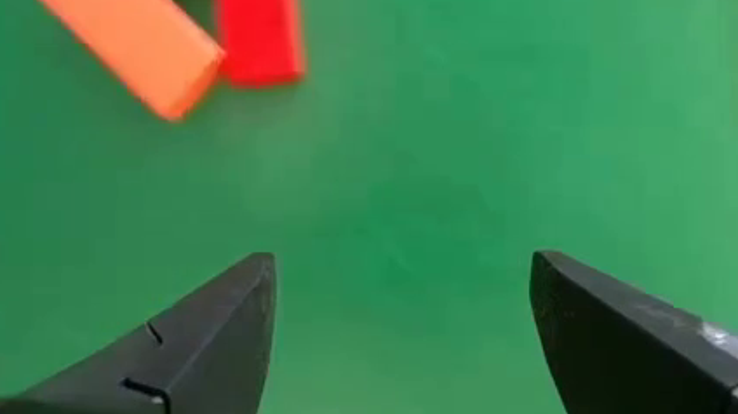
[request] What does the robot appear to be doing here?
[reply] It seems to be handling or getting ready to pick up coloured blocks, with its gripper open and empty.
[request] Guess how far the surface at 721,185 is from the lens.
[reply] 22.7 centimetres.
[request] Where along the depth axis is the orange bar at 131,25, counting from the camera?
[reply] 20.3 centimetres.
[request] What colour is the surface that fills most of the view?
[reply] Green
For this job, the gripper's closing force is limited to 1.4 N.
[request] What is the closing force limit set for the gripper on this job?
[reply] The gripper's closing force is limited to 1.4 N.
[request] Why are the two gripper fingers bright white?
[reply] They aren't white; they're dark grey or black.
